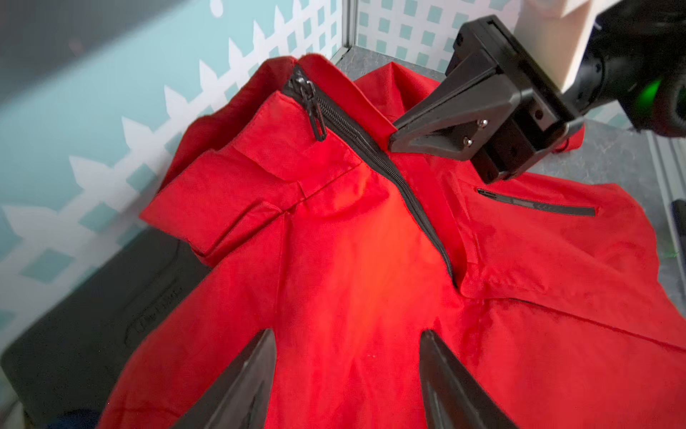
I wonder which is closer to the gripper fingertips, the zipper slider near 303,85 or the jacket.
The jacket.
